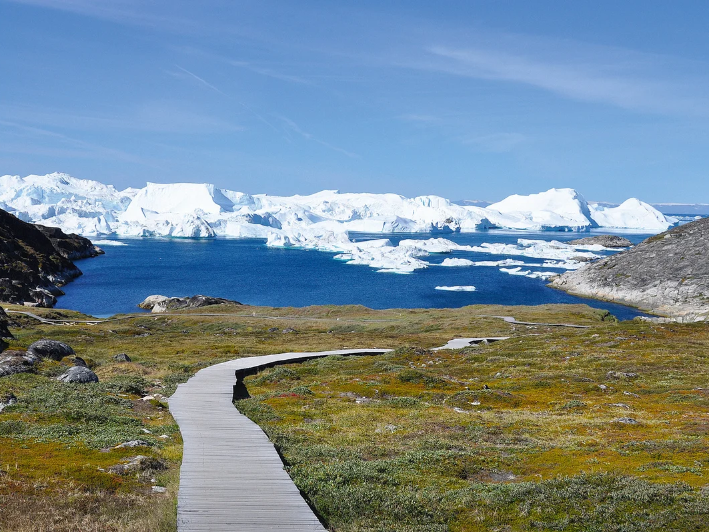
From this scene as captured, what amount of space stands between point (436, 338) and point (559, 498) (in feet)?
171

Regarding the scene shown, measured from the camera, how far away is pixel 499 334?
65.9 metres

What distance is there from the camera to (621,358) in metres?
38.6

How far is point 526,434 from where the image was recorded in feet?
64.7

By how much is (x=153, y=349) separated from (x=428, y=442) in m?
39.3

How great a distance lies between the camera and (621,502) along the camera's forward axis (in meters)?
11.4

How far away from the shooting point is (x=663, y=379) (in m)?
31.3

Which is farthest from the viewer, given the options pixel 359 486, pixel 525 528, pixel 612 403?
pixel 612 403

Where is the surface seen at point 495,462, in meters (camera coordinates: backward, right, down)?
(-15.73, 4.30, 5.99)

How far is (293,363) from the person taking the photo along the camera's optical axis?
40.4m

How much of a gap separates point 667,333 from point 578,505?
4384 cm

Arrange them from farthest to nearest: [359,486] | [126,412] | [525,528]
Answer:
[126,412], [359,486], [525,528]

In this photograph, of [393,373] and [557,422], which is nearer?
[557,422]

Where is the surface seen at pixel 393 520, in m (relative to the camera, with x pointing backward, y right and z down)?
(-11.22, 0.84, 5.51)

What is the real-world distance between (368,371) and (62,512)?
2758 cm

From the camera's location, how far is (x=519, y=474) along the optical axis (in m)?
14.8

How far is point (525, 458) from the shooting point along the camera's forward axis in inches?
634

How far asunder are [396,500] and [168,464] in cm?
652

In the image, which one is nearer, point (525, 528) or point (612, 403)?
point (525, 528)

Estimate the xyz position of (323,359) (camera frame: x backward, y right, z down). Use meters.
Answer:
(-41.92, -2.46, 7.55)

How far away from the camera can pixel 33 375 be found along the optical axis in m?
25.6

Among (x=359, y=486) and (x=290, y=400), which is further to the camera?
(x=290, y=400)

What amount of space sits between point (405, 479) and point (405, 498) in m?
1.77
